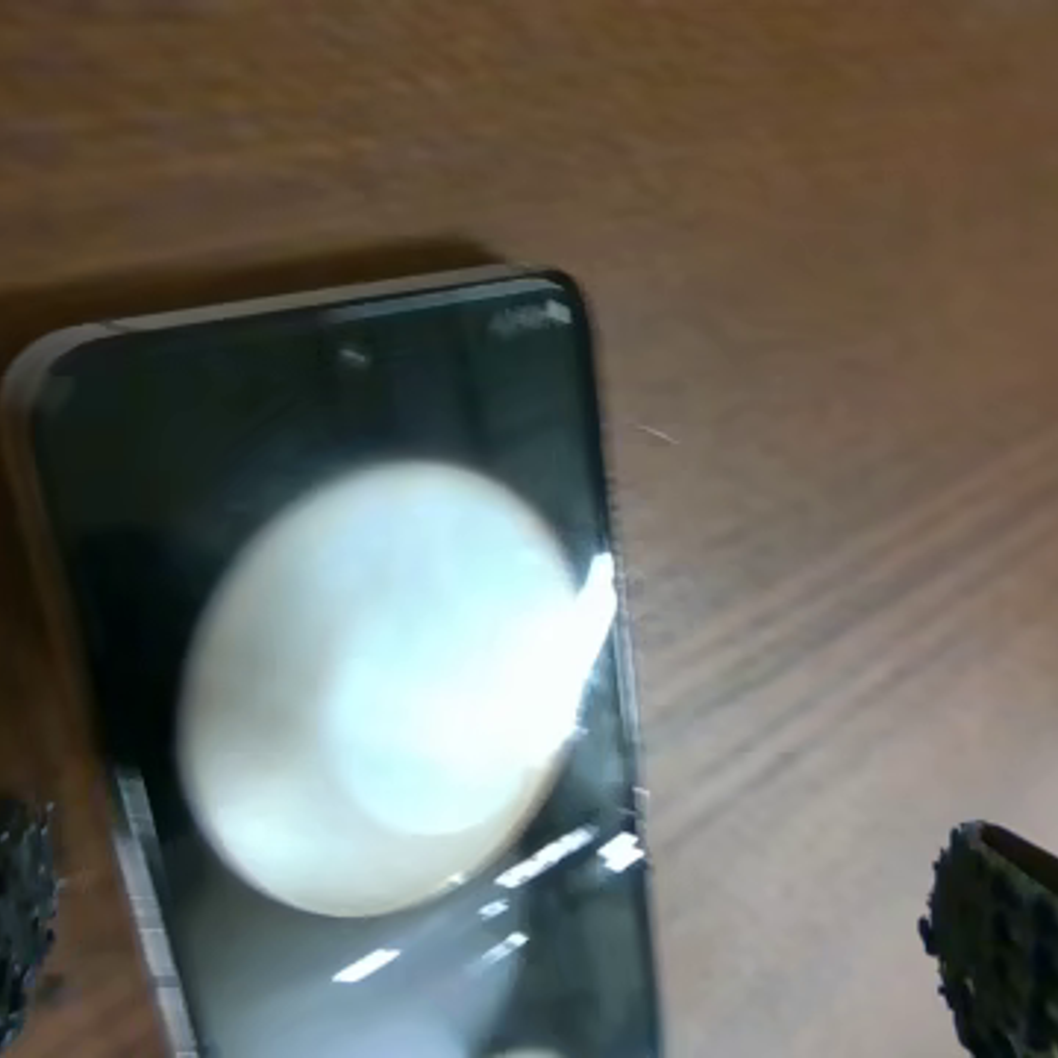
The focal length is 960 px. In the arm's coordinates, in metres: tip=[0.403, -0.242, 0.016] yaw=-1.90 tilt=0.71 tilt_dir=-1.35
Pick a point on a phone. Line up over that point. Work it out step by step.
Phone: at (189, 415)
Going straight down, the gripper lands at: (372, 786)
Offset right in the image ≈ -0.022 m
Offset up in the image ≈ 0.044 m
Image right, in the arm's axes = (cos(yaw), sin(yaw)) = (cos(-1.90), sin(-1.90)) = (-0.323, -0.946)
Image up, in the arm's axes = (-sin(yaw), cos(yaw)) = (0.946, -0.323)
Move = offset right × image right + offset up × image up = -0.022 × (-0.323, -0.946) + 0.044 × (0.946, -0.323) = (0.049, 0.007) m
New position = tip + move = (0.403, -0.242) + (0.049, 0.007) = (0.452, -0.235) m
Distance to move = √(0.049² + 0.007²) = 0.049 m
Lined up to begin with (within 0.02 m)? 0.049 ≥ 0.02, so no
